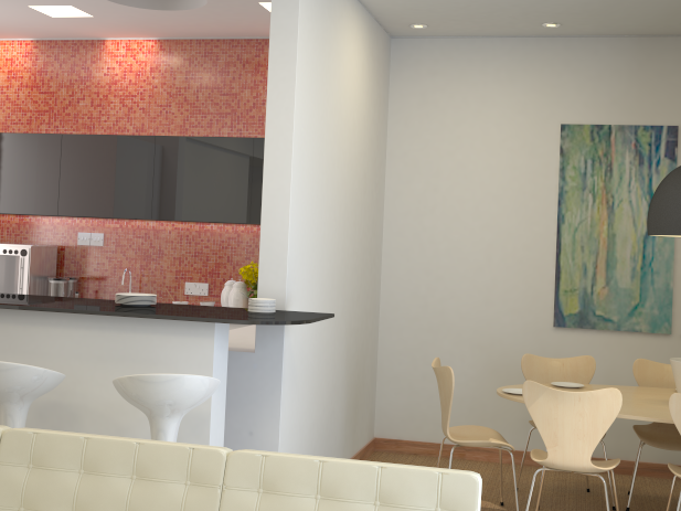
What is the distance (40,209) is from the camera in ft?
25.8

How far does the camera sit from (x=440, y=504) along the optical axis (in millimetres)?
2884

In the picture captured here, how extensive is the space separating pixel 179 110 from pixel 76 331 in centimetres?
356

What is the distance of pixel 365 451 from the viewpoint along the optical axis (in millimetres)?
7232

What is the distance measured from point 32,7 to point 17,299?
294cm

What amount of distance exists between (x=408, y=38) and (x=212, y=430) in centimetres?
398

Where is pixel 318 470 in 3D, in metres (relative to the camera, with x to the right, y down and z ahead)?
(-0.07, 0.65, 2.98)

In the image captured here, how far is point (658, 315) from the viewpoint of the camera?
7043 mm

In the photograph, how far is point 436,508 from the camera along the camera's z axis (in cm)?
288

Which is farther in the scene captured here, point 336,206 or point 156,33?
point 156,33

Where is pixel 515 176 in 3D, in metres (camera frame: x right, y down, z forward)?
(1.32, -0.60, 7.30)

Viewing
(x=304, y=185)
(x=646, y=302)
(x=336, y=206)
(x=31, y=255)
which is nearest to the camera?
(x=304, y=185)

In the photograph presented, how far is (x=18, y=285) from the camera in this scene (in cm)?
777

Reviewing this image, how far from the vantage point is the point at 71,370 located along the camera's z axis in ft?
15.6

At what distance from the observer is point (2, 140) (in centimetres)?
794

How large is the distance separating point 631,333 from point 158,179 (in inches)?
148

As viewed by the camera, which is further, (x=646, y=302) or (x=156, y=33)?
(x=156, y=33)

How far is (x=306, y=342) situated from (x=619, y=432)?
9.28 feet

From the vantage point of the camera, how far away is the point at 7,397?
4310 millimetres

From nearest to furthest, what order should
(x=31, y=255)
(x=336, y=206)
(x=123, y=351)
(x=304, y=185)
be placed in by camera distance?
(x=123, y=351), (x=304, y=185), (x=336, y=206), (x=31, y=255)

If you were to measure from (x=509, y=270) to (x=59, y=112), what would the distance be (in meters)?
3.97

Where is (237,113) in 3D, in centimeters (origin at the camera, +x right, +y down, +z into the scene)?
(-83, -115, 783)

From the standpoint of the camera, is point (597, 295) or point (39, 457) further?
point (597, 295)
